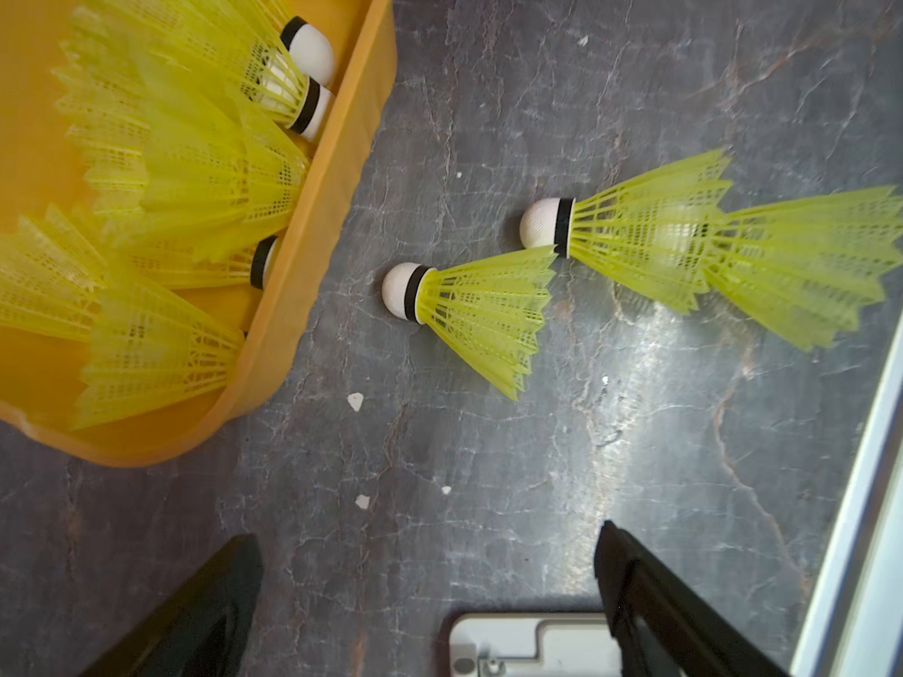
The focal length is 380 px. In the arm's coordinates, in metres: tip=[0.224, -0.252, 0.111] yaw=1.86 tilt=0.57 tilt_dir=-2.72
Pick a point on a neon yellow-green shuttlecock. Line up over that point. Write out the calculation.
Neon yellow-green shuttlecock: at (797, 259)
Where the gripper would land: (446, 461)
Error right in the picture ≈ 0.140 m
Error up in the picture ≈ 0.082 m
Picture right, in the arm's axes = (cos(yaw), sin(yaw)) = (cos(1.86), sin(1.86)) = (-0.285, 0.958)
Picture up, in the arm's axes = (-sin(yaw), cos(yaw)) = (-0.958, -0.285)
Move = error right × picture right + error up × picture up = 0.140 × (-0.285, 0.958) + 0.082 × (-0.958, -0.285) = (-0.118, 0.111) m
Goal = tip + move = (0.224, -0.252) + (-0.118, 0.111) = (0.106, -0.141) m
Length of the move = √((-0.118)² + 0.111²) = 0.162 m
Lined up to begin with (within 0.02 m)? 0.162 ≥ 0.02, so no
